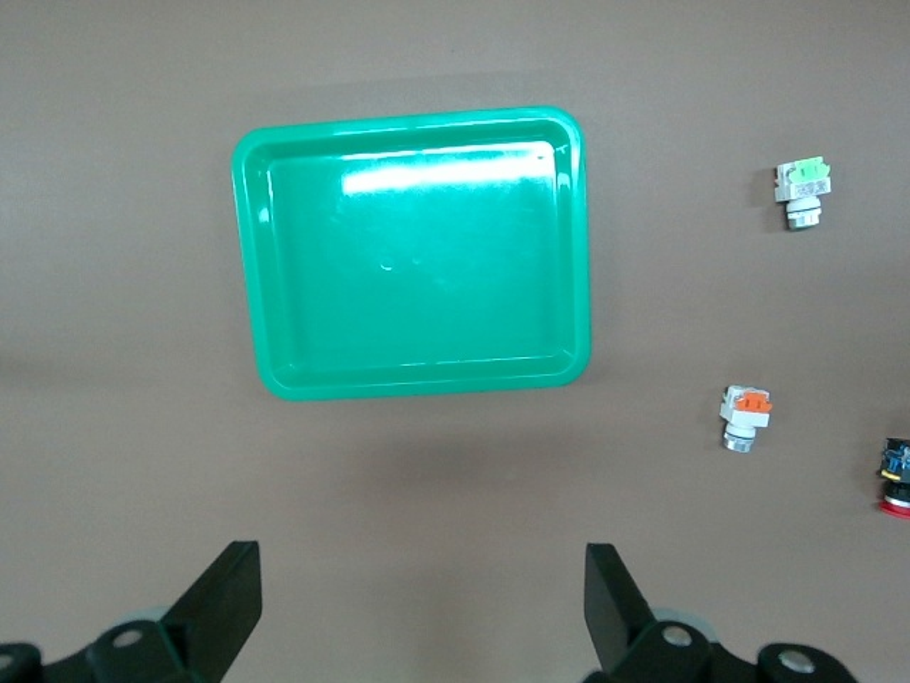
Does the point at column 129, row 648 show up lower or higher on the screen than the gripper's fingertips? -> Lower
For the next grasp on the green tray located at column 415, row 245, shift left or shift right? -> Left
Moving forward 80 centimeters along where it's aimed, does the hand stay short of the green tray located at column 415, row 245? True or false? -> False
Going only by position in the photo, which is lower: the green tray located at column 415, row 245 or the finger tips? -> The finger tips
